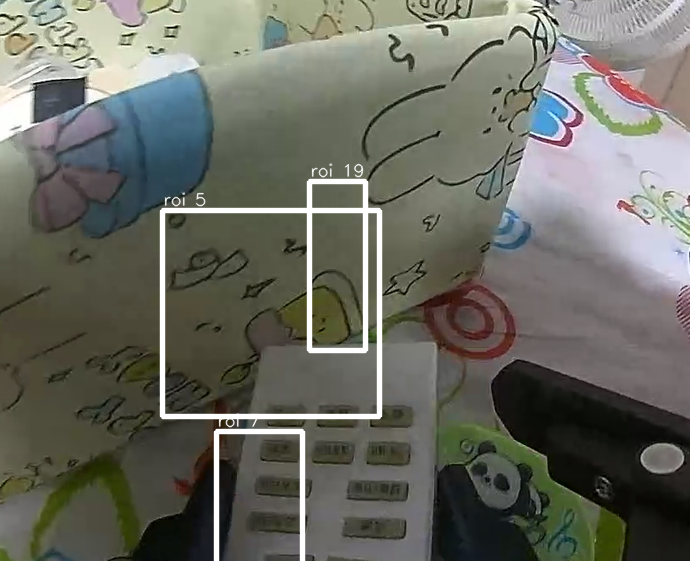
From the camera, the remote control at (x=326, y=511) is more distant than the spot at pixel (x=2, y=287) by 0.032 m.
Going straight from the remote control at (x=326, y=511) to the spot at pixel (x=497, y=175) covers 0.090 m.
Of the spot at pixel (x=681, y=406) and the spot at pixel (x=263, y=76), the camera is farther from the spot at pixel (x=681, y=406).
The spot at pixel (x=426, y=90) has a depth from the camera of 0.088 m.
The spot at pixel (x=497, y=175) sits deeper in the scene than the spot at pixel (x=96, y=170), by 0.064 m.
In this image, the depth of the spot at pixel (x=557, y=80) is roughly 0.277 m.
